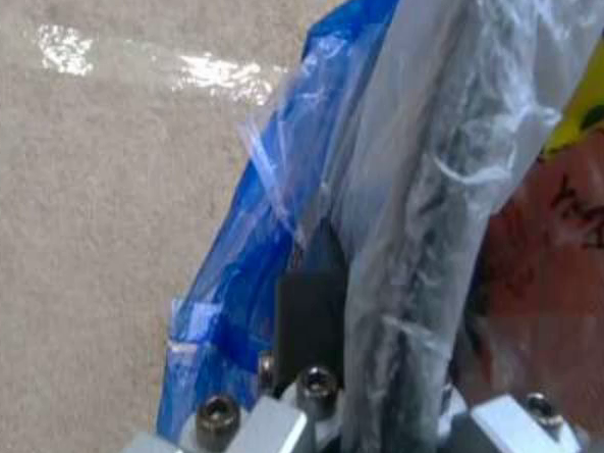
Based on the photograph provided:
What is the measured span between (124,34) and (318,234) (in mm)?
469

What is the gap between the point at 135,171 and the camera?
1.610 ft

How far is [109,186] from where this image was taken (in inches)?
18.80

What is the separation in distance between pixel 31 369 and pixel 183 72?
0.27 metres

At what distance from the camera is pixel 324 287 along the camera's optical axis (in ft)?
0.40

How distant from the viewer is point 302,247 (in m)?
0.14

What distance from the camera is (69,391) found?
408 millimetres

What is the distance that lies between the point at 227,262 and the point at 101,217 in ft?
1.17

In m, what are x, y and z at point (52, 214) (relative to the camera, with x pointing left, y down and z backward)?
(0.229, -0.008, -0.451)

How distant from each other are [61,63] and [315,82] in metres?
0.44

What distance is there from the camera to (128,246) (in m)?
0.46

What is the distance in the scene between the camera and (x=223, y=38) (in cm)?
57.6

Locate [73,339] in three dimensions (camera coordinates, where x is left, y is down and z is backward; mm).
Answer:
(197, 73, -422)

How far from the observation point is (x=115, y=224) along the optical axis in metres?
0.47

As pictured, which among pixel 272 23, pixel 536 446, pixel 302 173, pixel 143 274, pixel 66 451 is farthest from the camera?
pixel 272 23

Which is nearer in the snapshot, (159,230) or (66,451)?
(66,451)

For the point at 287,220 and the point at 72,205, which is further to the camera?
the point at 72,205

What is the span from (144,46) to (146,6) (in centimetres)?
4.1

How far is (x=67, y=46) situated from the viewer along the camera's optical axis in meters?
0.51

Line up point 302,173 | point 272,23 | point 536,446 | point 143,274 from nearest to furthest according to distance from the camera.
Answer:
point 536,446 → point 302,173 → point 143,274 → point 272,23

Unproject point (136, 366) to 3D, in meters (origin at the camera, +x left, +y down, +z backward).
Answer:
(0.145, 0.093, -0.431)

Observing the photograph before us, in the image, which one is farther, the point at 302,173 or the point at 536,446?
the point at 302,173

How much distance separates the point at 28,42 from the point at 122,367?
26.8 centimetres
